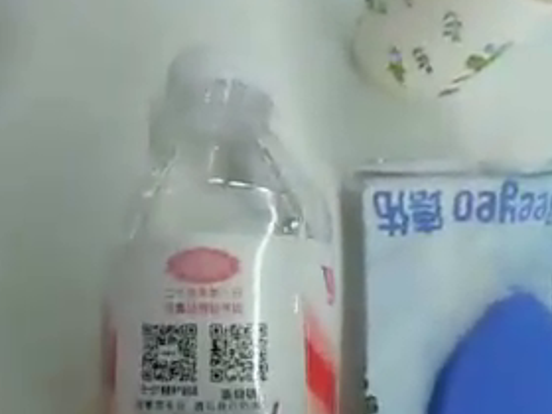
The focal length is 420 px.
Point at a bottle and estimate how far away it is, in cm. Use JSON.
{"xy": [223, 363], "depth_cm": 7.8}
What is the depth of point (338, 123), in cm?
15.4
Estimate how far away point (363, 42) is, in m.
0.150
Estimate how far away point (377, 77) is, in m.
0.154
